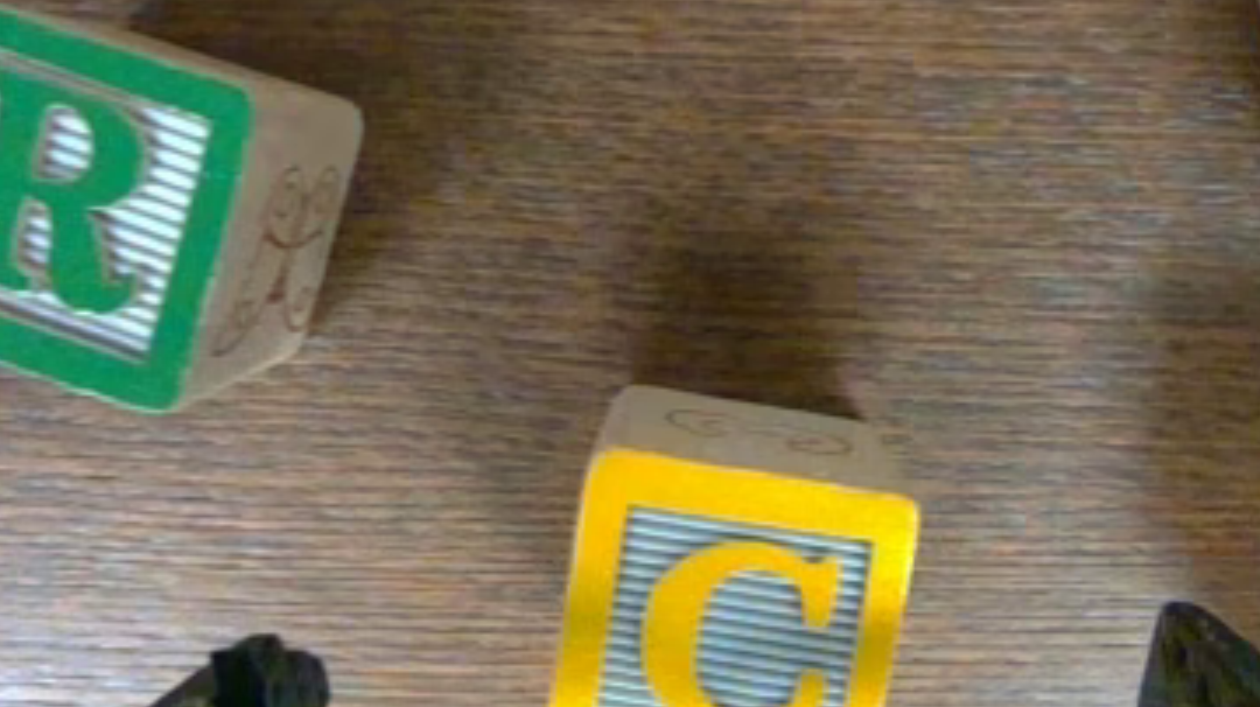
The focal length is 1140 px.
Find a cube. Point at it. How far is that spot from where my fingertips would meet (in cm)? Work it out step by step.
Where the fingertips would meet: at (678, 695), depth ~ 9.5 cm
Cube: at (117, 169), depth ~ 9.8 cm
Ahead = object depth - fingertip depth = 9.8 - 9.5 = 0.3 cm
Right of the fingertips ~ -4.9 cm
Down from the fingertips ~ -4.4 cm
Total distance = sqrt(ahead**2 + right**2 + down**2) = sqrt(0.3**2 + (-4.9)**2 + (-4.4)**2) = 6.6 cm
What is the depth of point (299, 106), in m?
0.108
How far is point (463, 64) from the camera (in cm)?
12.7
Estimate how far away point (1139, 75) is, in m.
0.124
